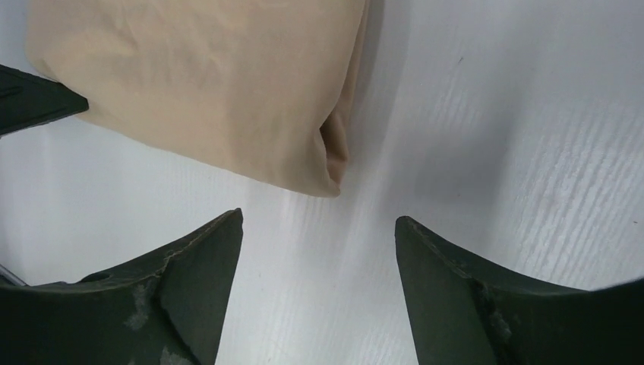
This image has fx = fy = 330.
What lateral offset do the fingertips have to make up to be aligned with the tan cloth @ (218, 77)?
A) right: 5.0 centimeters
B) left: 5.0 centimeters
B
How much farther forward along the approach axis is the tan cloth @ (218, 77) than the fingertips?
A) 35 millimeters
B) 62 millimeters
B
